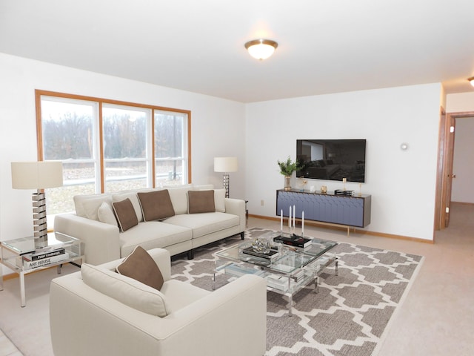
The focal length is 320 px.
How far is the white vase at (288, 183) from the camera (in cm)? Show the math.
Edge pixels: (287, 176), (287, 190)
True size: about 27.5 cm
Size in pixels = 190 - 176 = 14 px
Depth = focal length * true size / size in pixels = 320 * 27.5 / 14 = 628.6 cm
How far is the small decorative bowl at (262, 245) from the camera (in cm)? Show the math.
Edge pixels: (252, 246), (270, 246)
True size: about 19.1 cm
Size in pixels = 270 - 252 = 18 px
Depth = focal length * true size / size in pixels = 320 * 19.1 / 18 = 339.6 cm
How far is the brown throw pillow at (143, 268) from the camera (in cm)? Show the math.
Edge pixels: (118, 265), (163, 285)
True size: about 33.1 cm
Size in pixels = sqrt((163 - 118)^2 + (285 - 265)^2) = 49 px
Depth = focal length * true size / size in pixels = 320 * 33.1 / 49 = 216.2 cm
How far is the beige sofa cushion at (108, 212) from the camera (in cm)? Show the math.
Edge pixels: (104, 201), (112, 225)
True size: about 28.7 cm
Size in pixels = sqrt((112 - 104)^2 + (225 - 201)^2) = 25 px
Depth = focal length * true size / size in pixels = 320 * 28.7 / 25 = 367.4 cm
